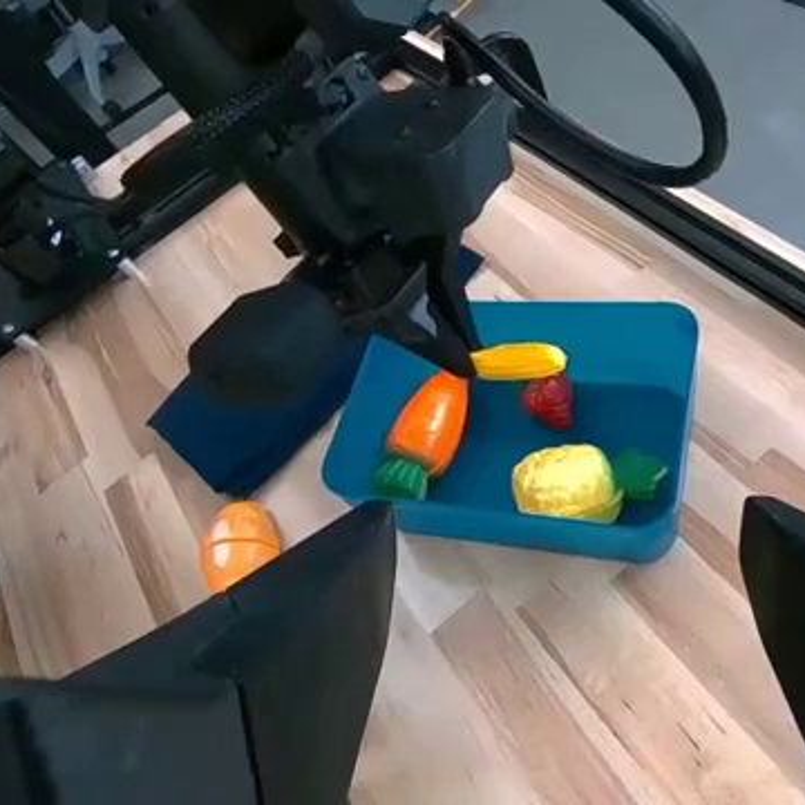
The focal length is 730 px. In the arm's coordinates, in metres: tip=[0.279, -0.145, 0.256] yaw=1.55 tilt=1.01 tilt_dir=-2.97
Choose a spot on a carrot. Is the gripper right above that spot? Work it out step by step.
Carrot: pixel (428, 421)
Where the gripper would land: (709, 784)
Error right in the picture ≈ -0.128 m
Error up in the picture ≈ 0.185 m
Picture right, in the arm's axes = (cos(yaw), sin(yaw)) = (cos(1.55), sin(1.55)) = (0.021, 1.000)
Picture up, in the arm's axes = (-sin(yaw), cos(yaw)) = (-1.000, 0.021)
Move = error right * picture right + error up * picture up = -0.128 * (0.021, 1.000) + 0.185 * (-1.000, 0.021) = (-0.188, -0.124) m
Goal = tip + move = (0.279, -0.145) + (-0.188, -0.124) = (0.091, -0.269) m
Length of the move = sqrt((-0.188)^2 + (-0.124)^2) = 0.225 m
Lined up (within 0.02 m)? 0.225 >= 0.02, so no
